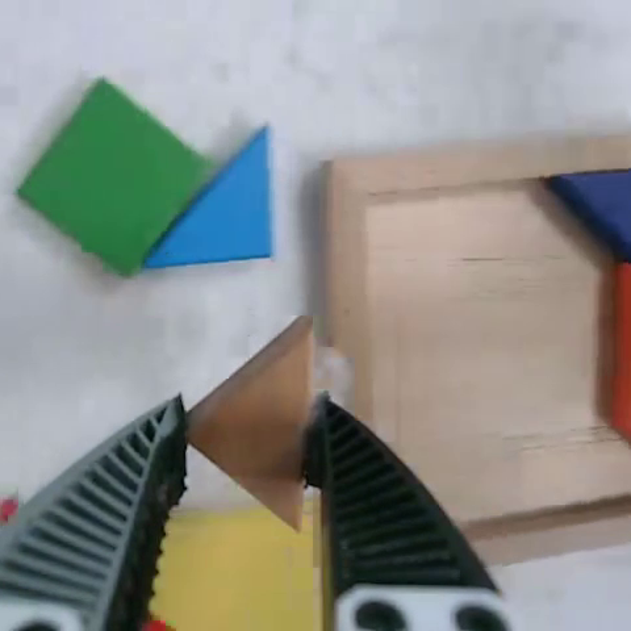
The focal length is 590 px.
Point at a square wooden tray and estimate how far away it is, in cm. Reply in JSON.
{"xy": [439, 356], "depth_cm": 17.3}
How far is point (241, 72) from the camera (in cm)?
16.0
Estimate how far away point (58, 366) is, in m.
0.163
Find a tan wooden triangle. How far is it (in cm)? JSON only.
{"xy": [258, 418], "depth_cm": 11.5}
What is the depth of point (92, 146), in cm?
15.0
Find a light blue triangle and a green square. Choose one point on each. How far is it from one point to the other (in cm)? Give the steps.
Light blue triangle: at (226, 214), depth ≈ 15.6 cm
Green square: at (113, 175), depth ≈ 15.1 cm
Difference across the image ≈ 3.0 cm
Depth difference = 15.6 − 15.1 = 0.5 cm
Total distance = √(difference across the image² + depth difference²) = √(3.0² + 0.5²) = 3.0 cm
